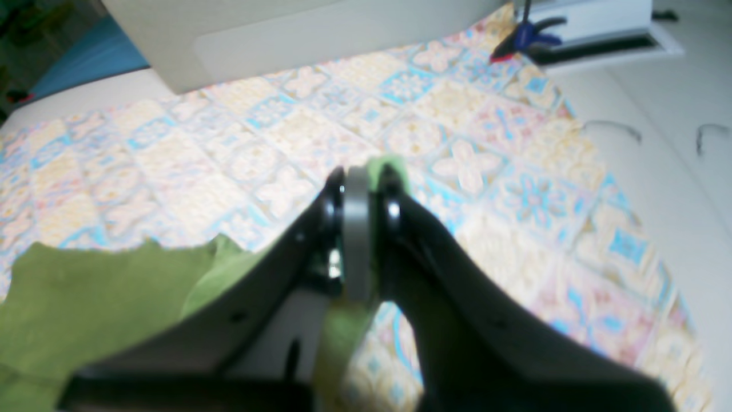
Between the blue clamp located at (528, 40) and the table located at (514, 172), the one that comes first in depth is the table.
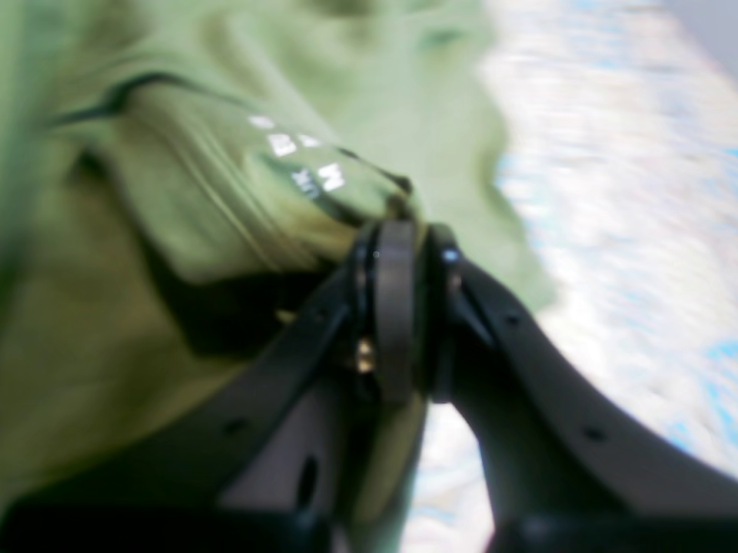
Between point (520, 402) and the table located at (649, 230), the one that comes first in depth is point (520, 402).
